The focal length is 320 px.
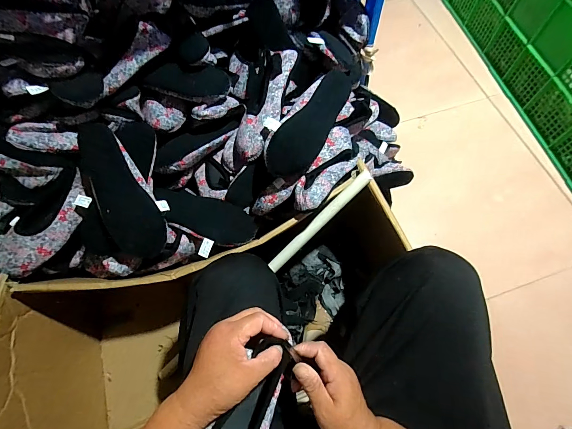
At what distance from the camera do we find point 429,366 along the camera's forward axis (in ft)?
1.342

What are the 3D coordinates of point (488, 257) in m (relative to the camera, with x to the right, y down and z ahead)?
(0.572, 0.122, 0.894)

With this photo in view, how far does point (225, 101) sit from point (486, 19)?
117.9 cm

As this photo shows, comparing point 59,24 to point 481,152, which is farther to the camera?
point 481,152

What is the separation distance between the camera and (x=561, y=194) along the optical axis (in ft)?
3.170

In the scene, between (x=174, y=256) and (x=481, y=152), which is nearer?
(x=174, y=256)

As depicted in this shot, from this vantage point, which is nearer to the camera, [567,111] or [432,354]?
[432,354]

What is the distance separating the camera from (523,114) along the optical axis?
44.40 inches

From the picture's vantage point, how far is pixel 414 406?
39.3 cm

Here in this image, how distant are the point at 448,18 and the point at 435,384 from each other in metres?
1.466

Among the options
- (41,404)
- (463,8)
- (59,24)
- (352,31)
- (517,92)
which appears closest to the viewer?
(41,404)

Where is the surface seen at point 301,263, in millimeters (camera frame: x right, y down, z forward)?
(39, 124, 793)

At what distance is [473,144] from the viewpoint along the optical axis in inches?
40.89

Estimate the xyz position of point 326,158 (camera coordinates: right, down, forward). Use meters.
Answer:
(0.083, -0.113, 0.647)

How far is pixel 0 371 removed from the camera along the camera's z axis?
52.4cm

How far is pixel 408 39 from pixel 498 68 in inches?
14.24

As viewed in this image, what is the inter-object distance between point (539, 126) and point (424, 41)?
548 mm

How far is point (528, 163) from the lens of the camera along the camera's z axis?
1.012 m

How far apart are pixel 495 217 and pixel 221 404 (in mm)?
938

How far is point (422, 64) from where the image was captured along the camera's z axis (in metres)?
1.237

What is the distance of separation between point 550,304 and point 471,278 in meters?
0.654

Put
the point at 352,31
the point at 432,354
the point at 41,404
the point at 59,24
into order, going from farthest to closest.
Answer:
the point at 352,31 → the point at 59,24 → the point at 41,404 → the point at 432,354

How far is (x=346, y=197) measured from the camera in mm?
638
